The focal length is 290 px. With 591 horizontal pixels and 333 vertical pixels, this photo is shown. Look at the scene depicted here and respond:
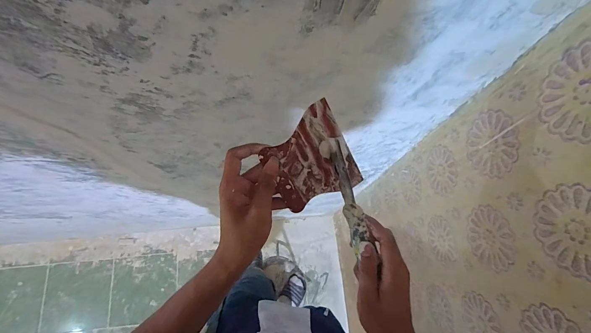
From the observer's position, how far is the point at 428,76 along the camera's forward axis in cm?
42.1

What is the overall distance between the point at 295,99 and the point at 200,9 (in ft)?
0.623

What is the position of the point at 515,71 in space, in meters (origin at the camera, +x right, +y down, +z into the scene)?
(0.305, -0.132, 0.405)

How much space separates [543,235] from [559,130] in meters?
0.136

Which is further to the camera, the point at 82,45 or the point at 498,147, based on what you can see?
the point at 498,147

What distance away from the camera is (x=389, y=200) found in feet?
3.091

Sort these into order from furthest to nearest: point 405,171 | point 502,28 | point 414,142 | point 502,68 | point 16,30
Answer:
1. point 405,171
2. point 414,142
3. point 502,68
4. point 502,28
5. point 16,30

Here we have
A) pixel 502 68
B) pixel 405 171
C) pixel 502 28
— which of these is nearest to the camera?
pixel 502 28

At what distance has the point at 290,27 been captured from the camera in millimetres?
300

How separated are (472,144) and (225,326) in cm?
57.0

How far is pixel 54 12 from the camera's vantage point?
10.03 inches

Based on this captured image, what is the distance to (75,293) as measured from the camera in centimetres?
193.2

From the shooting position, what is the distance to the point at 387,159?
813mm

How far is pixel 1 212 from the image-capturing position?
1.067 m

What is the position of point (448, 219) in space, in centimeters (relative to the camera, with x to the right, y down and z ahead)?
(31.6, 11.0, 60.6)

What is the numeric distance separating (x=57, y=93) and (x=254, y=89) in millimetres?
246

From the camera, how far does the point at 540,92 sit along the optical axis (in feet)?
1.212

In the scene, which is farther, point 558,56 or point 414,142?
point 414,142

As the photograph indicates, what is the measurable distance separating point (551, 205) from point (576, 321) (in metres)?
0.135

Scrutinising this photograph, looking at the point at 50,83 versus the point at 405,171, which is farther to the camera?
the point at 405,171

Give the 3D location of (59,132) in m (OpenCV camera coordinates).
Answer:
(-0.391, -0.057, 0.484)

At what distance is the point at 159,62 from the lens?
33.5 centimetres

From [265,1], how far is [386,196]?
811 millimetres
